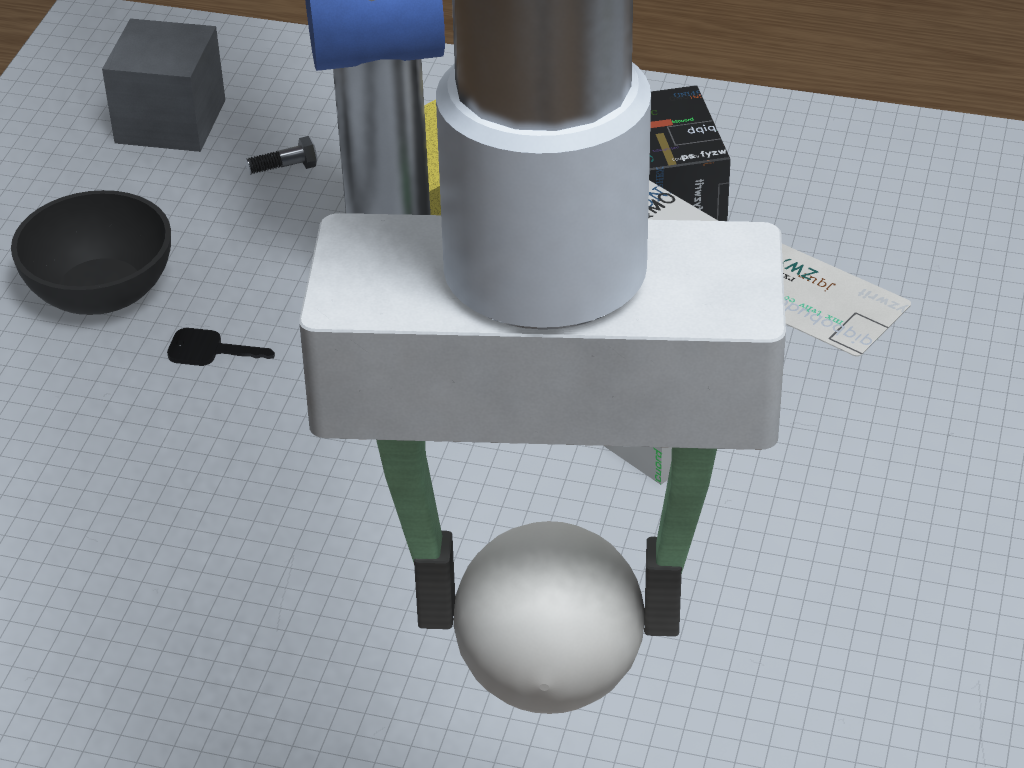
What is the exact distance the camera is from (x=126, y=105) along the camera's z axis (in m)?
1.32

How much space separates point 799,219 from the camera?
1.28m

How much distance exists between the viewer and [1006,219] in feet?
4.18

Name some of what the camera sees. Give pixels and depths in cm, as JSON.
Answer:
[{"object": "bowl", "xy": [92, 250], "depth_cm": 126.0}, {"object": "bolt", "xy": [285, 157], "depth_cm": 131.2}]

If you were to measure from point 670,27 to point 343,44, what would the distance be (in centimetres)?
183.8

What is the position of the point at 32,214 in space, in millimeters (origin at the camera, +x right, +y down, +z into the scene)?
(-255, -90, 1239)

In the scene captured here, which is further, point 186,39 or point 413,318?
point 186,39

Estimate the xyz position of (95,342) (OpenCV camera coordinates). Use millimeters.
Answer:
(-217, -22, 1215)

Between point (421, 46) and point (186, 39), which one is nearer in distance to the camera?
point (421, 46)

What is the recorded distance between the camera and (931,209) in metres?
1.28

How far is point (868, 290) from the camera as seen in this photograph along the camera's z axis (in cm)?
123.1

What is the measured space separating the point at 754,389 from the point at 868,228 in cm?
68.9

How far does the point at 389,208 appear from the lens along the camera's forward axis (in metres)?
1.17

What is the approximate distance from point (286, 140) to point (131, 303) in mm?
171

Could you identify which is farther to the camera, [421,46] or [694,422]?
[421,46]

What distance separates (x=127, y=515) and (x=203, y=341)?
0.12 m

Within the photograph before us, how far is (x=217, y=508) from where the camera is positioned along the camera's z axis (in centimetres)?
112.3

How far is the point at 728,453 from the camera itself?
114.3cm
